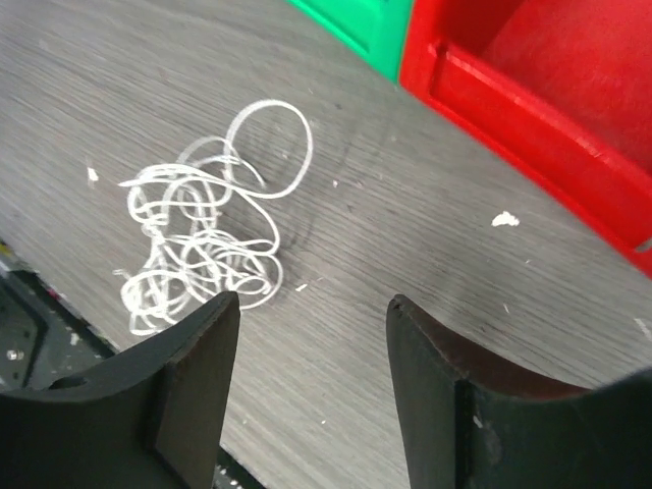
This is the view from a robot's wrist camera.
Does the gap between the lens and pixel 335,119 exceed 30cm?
No.
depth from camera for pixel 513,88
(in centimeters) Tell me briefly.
Its depth is about 14.6cm.
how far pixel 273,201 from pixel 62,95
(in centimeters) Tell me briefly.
Best guess: 21.3cm.
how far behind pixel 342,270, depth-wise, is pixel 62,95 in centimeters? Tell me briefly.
10.7cm more distance.
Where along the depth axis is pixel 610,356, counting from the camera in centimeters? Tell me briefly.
17.1cm or so.
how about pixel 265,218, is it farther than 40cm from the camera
No.
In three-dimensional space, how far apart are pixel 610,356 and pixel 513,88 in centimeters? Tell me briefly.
Looks like 11.0cm.
